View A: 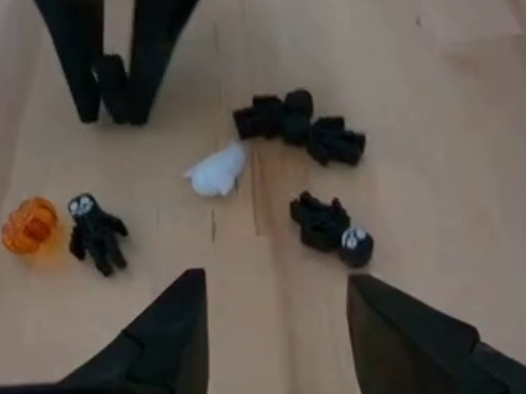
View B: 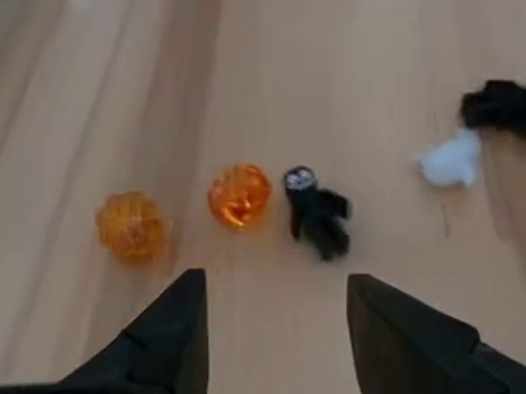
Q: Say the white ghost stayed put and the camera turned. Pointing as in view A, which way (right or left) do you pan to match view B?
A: left
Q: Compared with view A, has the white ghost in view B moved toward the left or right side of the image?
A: right
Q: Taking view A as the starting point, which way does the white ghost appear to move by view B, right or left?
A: right
